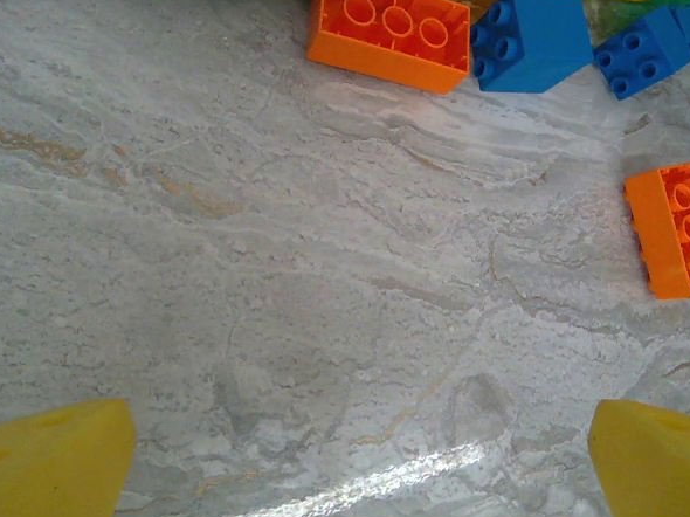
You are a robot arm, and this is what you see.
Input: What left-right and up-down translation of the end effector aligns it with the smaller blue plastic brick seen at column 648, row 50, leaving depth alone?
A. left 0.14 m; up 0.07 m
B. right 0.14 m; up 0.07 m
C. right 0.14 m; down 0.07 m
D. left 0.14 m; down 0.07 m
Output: B
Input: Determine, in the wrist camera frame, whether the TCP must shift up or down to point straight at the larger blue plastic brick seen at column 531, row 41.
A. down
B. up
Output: B
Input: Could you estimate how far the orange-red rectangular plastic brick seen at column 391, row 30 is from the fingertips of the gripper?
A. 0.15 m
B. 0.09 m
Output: A
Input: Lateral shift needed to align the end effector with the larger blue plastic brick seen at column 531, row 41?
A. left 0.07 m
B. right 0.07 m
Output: B
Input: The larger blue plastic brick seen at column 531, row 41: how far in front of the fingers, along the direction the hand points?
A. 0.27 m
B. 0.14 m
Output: B
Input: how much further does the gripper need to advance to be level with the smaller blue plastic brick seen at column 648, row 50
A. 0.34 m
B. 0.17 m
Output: B
